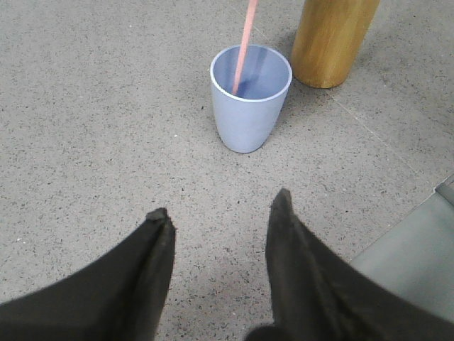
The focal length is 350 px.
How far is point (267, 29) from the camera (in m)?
0.537
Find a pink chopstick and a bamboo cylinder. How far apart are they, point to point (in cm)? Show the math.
Pink chopstick: at (240, 67), depth: about 35.8 cm
Bamboo cylinder: at (333, 28), depth: about 39.3 cm
Offset in the image plane: about 11.8 cm
Depth offset = 39.3 - 35.8 = 3.5 cm
Straight-line distance = sqrt(offset in the image plane^2 + depth offset^2) = sqrt(11.8^2 + 3.5^2) = 12.3 cm
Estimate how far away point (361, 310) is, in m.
0.067
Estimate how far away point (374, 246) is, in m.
0.354
